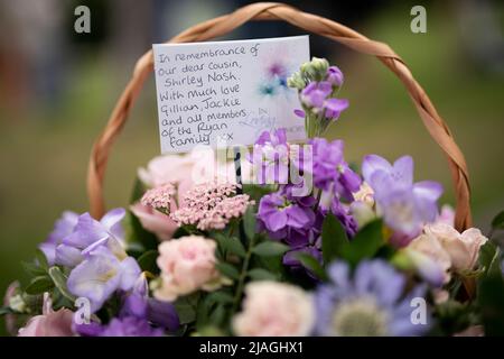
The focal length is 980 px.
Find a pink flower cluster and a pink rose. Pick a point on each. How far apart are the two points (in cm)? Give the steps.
Pink flower cluster: at (212, 205), depth ≈ 61.8 cm
Pink rose: at (274, 311), depth ≈ 53.0 cm
Gap across the image ≈ 6.6 cm
Depth gap = 61.8 - 53.0 = 8.8 cm
Total distance = sqrt(gap across the image^2 + depth gap^2) = sqrt(6.6^2 + 8.8^2) = 11.0 cm
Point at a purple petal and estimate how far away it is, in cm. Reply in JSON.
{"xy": [95, 278], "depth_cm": 60.5}
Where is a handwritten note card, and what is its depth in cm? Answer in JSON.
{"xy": [226, 91], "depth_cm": 69.2}
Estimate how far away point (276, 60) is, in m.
0.69
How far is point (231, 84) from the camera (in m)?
0.69
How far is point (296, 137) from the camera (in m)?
0.69
